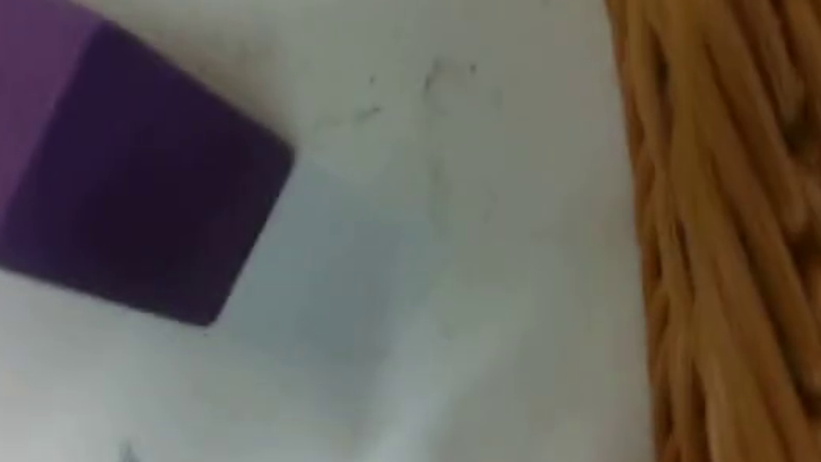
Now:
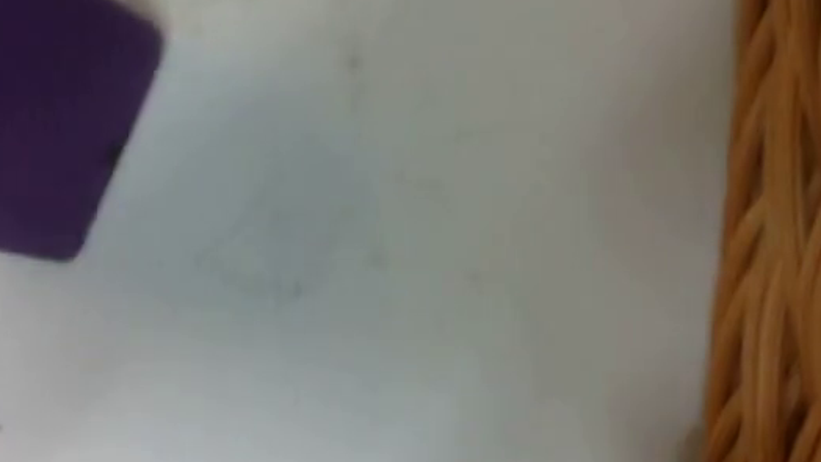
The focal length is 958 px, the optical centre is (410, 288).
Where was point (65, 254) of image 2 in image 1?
[204, 319]
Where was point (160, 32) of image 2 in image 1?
[292, 149]
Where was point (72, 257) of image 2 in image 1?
[210, 323]
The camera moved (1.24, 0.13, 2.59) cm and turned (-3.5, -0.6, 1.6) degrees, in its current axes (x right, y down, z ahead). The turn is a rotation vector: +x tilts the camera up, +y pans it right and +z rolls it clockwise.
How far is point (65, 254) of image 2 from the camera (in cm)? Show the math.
Same point in image 1: (204, 319)
Lens distortion: small
Corrected for the turn = (204, 319) rotated by (3.5, 0.6, -1.6) degrees = (215, 266)
Shift in x = 215 − 65 = 150 px
Pixels from centre = 215 − 410 = -195 px
Depth = (focal length × move right − pixels from centre × move ahead) ÷ shift = (958 × 1.24 − (-195) × 2.59) ÷ 150 = (1187.92 − (-505.05)) ÷ 150 = 1692.97 ÷ 150 = 11.3 cm
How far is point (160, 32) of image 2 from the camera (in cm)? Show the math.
Same point in image 1: (292, 149)
Lens distortion: small
Corrected for the turn = (292, 149) rotated by (3.5, 0.6, -1.6) degrees = (296, 92)
Shift in x = 296 − 160 = 136 px
Pixels from centre = 296 − 410 = -114 px
Depth = (focal length × move right − pixels from centre × move ahead) ÷ shift = (958 × 1.24 − (-114) × 2.59) ÷ 136 = (1187.92 − (-295.26)) ÷ 136 = 1483.18 ÷ 136 = 10.9 cm
